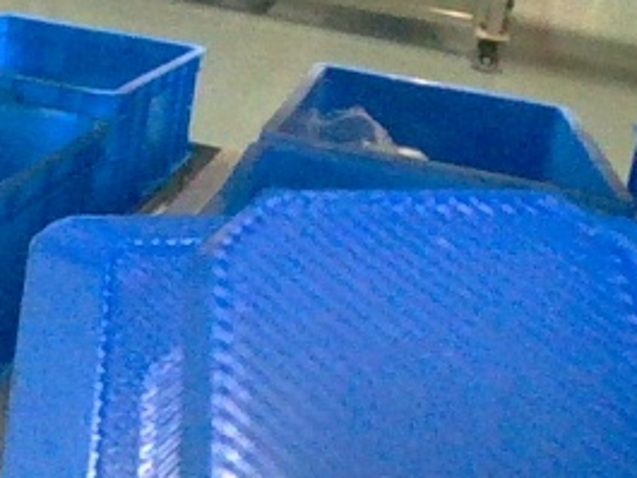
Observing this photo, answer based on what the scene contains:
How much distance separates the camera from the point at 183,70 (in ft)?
4.13

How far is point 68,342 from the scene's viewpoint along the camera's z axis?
0.07m

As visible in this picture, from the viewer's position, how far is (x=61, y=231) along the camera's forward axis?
7.5 cm

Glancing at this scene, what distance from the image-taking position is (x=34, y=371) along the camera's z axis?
71mm

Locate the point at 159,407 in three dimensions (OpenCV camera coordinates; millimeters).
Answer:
(-12, 13, 73)

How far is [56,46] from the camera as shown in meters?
1.38

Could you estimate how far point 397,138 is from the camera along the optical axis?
1.34 metres

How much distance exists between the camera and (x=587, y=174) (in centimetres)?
106.8

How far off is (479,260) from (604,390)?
0.040 feet

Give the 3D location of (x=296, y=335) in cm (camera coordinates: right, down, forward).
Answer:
(-0.2, 0.7, 7.0)

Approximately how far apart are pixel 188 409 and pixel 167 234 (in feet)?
0.05

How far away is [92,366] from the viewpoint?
7.2 centimetres

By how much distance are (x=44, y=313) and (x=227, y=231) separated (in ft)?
0.05

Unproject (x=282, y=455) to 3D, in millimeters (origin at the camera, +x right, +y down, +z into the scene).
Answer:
(-3, 15, 67)

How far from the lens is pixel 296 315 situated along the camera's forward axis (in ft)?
0.23
